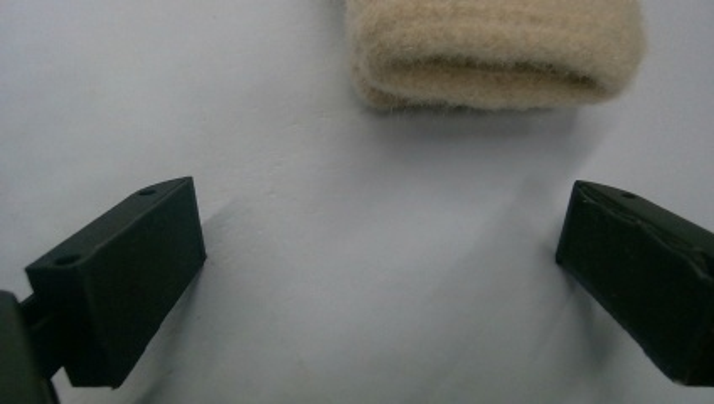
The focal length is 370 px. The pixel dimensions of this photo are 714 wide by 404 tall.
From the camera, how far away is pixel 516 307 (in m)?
0.094

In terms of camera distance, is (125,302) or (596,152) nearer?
(125,302)

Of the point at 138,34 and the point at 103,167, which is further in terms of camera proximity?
the point at 138,34

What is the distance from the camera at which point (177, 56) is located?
12.4 cm

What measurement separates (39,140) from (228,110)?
0.184ft

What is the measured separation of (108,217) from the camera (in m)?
0.066

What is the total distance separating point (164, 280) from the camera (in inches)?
2.84

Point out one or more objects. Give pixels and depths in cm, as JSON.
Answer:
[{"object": "cuff", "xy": [497, 51], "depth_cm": 8.2}]

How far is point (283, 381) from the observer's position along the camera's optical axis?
8.5cm

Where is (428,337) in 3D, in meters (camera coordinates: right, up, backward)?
(0.018, -0.033, -0.090)

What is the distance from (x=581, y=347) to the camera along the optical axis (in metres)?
0.090

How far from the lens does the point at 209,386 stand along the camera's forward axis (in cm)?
8.4

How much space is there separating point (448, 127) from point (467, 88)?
0.022 m

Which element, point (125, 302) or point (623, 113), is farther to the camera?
point (623, 113)

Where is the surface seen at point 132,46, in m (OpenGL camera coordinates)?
(-0.078, 0.054, -0.125)

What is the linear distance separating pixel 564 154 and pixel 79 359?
0.129 metres

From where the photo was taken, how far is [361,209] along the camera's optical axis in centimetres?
10.3

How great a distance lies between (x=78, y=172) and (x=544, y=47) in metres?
0.128
